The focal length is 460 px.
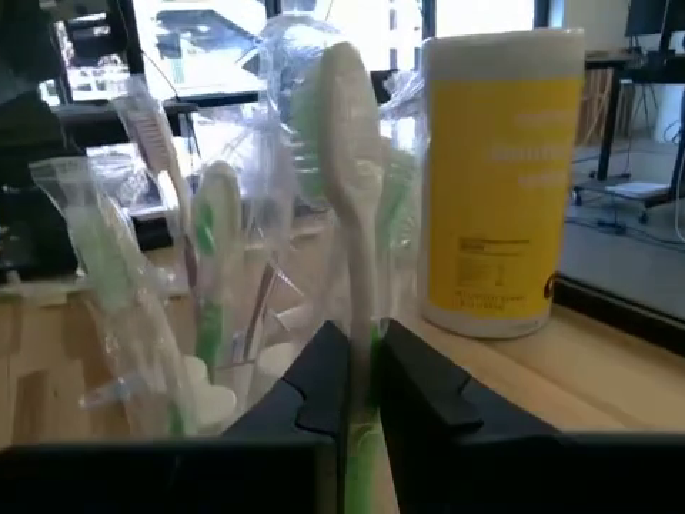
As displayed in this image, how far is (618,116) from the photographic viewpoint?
11.357 ft

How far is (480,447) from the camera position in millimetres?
52

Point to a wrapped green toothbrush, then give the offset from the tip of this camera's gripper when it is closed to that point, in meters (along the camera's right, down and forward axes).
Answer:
(346, 170), offset (-0.005, -0.036, -0.014)

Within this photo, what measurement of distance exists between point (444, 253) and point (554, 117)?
4.44 inches

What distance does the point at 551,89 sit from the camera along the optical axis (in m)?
0.29

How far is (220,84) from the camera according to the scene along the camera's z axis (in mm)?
3278

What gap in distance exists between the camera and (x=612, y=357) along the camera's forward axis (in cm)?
32.5

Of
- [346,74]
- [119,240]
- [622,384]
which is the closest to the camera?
[346,74]

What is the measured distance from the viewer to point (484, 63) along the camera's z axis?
0.932 ft

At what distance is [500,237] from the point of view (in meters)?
0.32

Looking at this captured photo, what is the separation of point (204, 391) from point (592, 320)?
0.33 m

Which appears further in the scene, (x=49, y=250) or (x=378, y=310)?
(x=49, y=250)

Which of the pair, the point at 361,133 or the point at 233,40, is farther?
the point at 233,40

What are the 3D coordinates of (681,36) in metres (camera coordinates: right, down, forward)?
(1.937, -1.264, 2.716)

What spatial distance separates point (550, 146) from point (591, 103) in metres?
3.78

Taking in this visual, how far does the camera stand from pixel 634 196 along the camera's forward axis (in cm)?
299.9

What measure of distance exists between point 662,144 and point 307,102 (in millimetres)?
4211

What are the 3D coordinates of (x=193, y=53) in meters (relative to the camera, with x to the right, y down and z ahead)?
(-1.042, -1.417, 3.160)
